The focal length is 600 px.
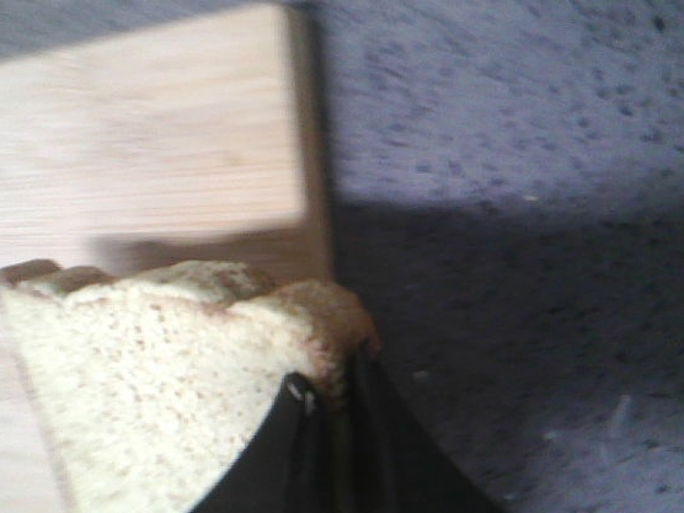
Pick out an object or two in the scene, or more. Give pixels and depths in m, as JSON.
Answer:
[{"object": "bread", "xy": [145, 377], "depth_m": 0.140}]

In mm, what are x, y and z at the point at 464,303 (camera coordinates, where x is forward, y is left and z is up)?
(180, -36, -14)

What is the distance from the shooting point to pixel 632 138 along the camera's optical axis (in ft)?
0.522

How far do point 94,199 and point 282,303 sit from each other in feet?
0.418

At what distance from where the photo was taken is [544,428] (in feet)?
0.575

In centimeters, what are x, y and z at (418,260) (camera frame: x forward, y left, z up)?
(18.5, -2.3, -0.1)

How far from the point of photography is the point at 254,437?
0.290ft

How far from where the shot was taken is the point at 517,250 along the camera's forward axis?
17.3cm

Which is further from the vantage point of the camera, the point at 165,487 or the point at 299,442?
the point at 165,487

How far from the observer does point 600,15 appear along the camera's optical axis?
158 mm

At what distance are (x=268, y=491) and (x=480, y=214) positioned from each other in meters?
0.119

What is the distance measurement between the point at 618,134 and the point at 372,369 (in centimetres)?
9.8

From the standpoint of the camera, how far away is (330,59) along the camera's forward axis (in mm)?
188

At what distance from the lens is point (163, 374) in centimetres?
13.6

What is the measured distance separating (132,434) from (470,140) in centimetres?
12.1

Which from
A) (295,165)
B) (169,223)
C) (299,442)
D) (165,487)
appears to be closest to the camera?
(299,442)

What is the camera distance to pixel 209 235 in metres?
0.194

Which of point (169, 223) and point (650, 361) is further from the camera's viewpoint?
point (169, 223)
